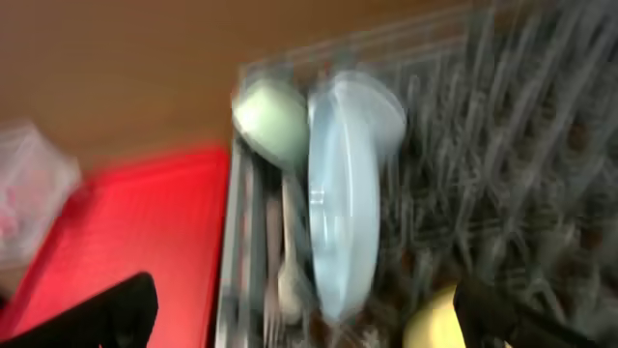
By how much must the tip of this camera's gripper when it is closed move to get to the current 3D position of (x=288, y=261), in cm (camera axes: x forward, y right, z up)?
(22.0, -1.8, -5.4)

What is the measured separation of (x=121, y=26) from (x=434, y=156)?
47.9 centimetres

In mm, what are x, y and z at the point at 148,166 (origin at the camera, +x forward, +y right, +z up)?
(515, -261, 10)

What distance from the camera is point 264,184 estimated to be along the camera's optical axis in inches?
14.66

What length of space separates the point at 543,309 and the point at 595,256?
0.238 ft

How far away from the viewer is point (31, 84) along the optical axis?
52.7 centimetres

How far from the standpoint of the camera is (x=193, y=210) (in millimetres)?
438

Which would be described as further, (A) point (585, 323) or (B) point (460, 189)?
(B) point (460, 189)

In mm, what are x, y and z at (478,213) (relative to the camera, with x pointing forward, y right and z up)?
(325, 180, -42)

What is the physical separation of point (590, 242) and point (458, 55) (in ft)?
0.829

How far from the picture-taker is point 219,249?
0.389 meters

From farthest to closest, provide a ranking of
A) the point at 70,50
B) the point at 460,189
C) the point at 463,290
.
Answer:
the point at 70,50, the point at 460,189, the point at 463,290

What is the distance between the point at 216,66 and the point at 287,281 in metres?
0.366

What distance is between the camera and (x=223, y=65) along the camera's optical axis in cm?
50.3

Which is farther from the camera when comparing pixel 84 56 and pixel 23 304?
pixel 84 56

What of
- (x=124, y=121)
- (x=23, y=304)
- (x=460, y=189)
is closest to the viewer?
(x=460, y=189)

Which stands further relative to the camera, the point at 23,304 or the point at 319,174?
the point at 23,304

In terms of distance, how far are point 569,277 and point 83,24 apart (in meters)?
0.670

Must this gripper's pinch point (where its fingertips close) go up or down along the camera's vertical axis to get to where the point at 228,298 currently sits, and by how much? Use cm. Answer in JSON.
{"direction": "down", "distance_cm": 7.1}

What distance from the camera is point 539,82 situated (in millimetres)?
361

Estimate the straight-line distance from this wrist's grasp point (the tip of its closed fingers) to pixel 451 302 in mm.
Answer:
130

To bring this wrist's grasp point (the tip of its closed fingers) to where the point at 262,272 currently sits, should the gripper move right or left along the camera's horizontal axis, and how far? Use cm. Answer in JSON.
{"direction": "left", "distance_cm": 4.4}

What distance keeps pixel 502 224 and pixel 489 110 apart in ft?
0.464

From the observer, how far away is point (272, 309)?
301 mm

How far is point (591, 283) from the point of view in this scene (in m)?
0.267

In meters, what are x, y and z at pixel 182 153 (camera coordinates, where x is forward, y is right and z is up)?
(0.515, -0.204, 0.032)

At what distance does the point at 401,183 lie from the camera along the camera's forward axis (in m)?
0.371
